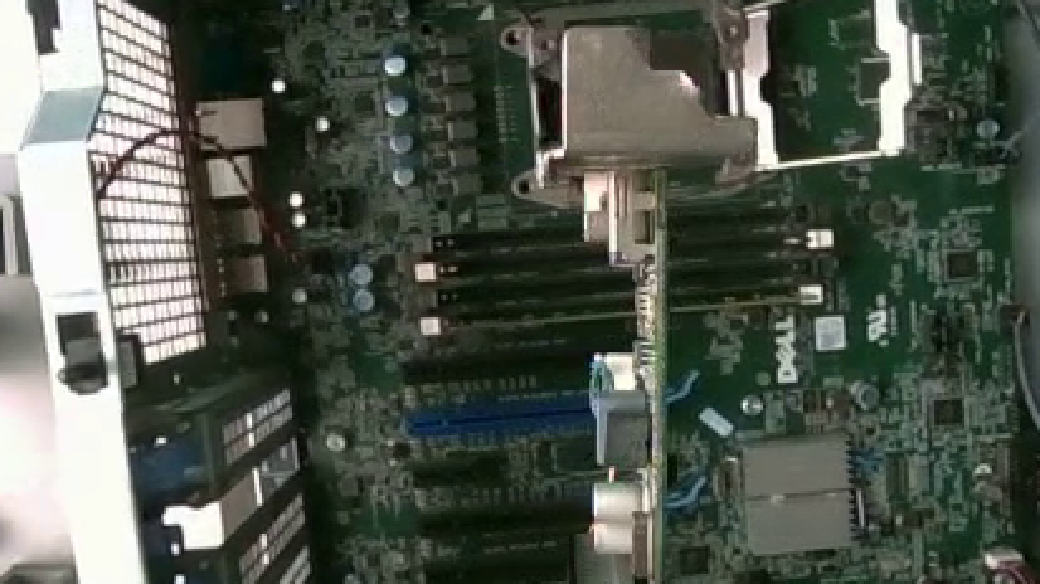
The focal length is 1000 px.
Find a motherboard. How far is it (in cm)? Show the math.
Pixel: (802, 300)
Edges: (267, 292), (1009, 250)
Apparent size = √((1009 - 267)² + (292 - 250)²) = 743 px
Physical size ≈ 29.0 cm
Depth = focal length × physical size / apparent size = 1000 × 29.0 / 743 = 39.0 cm
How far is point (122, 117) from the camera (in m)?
0.293
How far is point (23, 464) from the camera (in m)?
0.403
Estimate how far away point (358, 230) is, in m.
0.383
